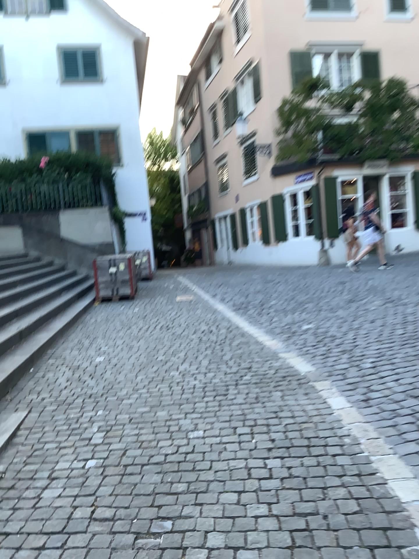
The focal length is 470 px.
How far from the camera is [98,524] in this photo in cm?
215

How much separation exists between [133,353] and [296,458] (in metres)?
2.71

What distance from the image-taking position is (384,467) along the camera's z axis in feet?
8.02

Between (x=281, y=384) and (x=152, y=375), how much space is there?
1.19m

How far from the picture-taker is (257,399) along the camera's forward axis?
139 inches

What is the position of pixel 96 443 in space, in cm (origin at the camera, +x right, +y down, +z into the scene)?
(-71, 108, 295)

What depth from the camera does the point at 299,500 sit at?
2.22 meters

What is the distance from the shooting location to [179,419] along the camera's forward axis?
3.24m

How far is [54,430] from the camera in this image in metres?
3.20

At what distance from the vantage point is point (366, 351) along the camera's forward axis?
440 cm

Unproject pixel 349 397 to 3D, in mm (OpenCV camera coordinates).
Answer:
(1032, 910, 3424)

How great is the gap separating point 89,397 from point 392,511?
8.14ft

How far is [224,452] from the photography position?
272cm

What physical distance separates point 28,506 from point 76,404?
1358 mm

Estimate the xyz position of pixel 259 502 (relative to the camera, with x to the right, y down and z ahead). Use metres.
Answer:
(0.24, 1.09, 2.22)

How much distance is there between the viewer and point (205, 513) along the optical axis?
217 centimetres
